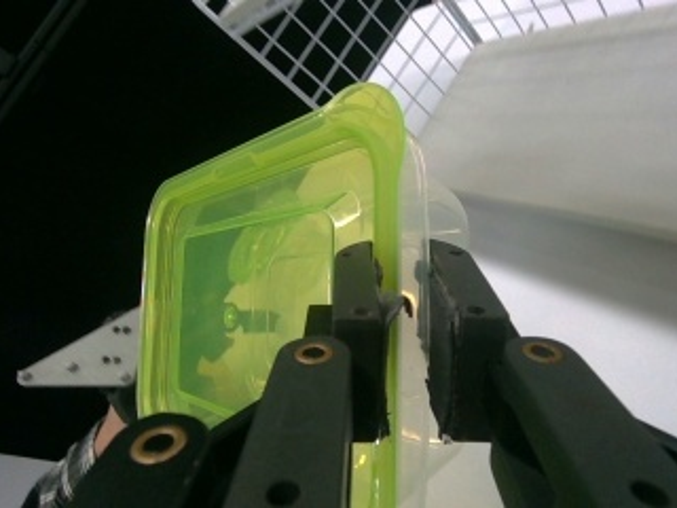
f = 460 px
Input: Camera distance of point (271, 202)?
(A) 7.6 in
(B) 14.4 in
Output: A
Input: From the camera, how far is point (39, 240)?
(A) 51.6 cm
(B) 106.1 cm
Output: B
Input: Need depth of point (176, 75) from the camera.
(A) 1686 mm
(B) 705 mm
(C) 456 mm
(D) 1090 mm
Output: D
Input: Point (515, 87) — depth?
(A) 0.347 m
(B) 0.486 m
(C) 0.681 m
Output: A
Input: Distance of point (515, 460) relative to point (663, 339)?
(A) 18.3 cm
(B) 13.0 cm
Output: A
